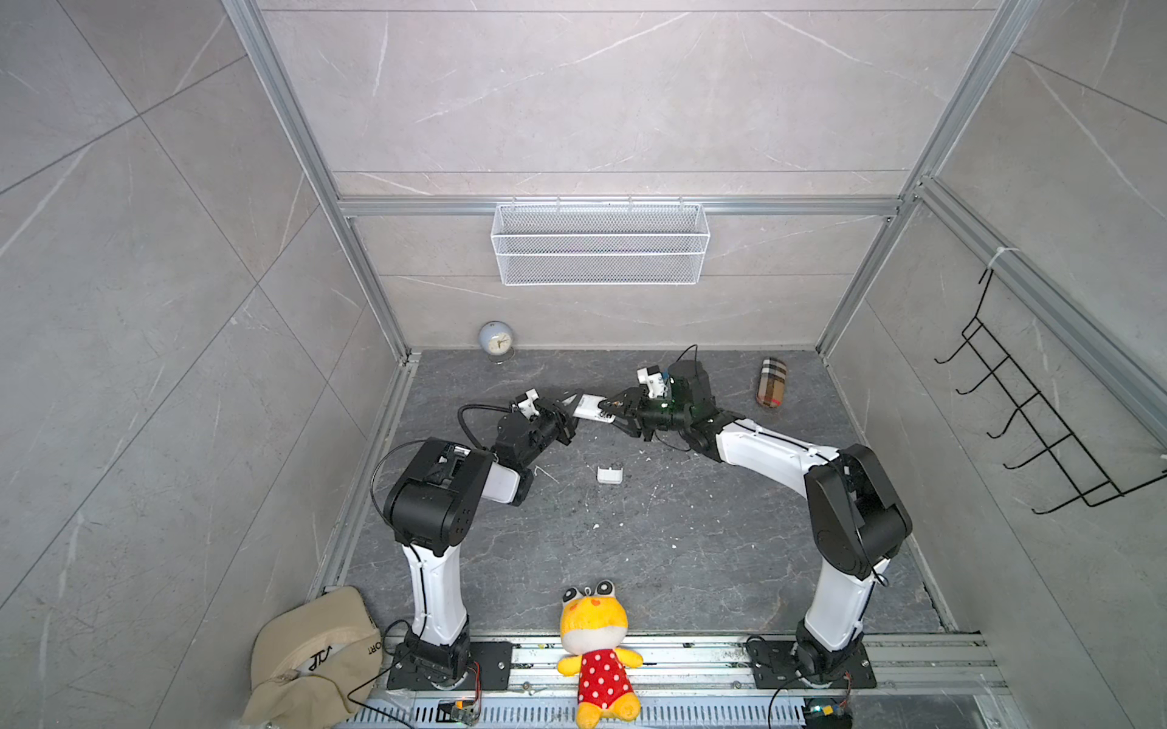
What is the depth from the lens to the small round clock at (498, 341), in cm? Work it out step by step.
Opposite edges: (485, 322), (510, 360)
True span ≈ 12.0 cm
Span in pixels = √((510 − 485)² + (360 − 322)²) = 45 px
Focal length ≈ 440 px
Depth = focal length × true span / span in pixels = 440 × 12.0 / 45 = 117.3 cm
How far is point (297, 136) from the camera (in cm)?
81.0
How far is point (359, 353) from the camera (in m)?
1.06
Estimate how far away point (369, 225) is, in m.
0.98
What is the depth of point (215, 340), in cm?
65.7
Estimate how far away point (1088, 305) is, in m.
0.62
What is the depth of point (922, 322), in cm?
91.8
